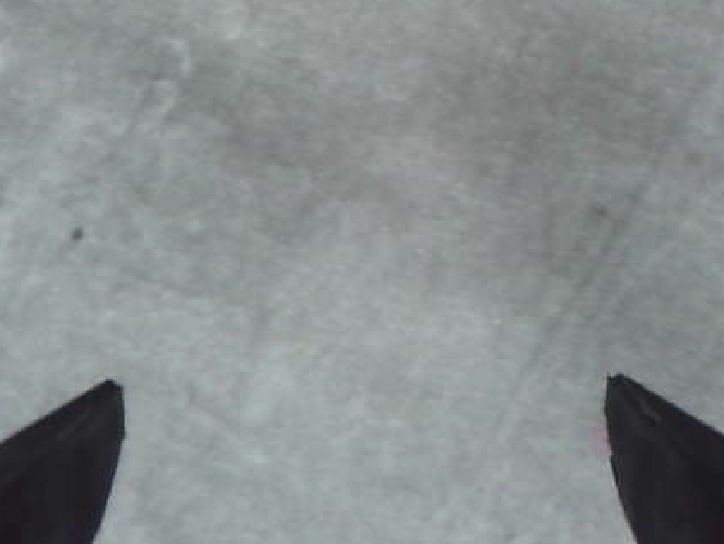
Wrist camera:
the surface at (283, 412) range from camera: 8.6 inches
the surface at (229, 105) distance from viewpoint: 8.6 inches
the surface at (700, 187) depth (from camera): 8.6 inches
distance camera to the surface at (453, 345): 8.6 inches
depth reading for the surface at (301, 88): 8.6 inches
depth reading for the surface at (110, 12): 8.5 inches
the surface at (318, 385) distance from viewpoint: 8.6 inches
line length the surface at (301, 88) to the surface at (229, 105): 0.8 inches
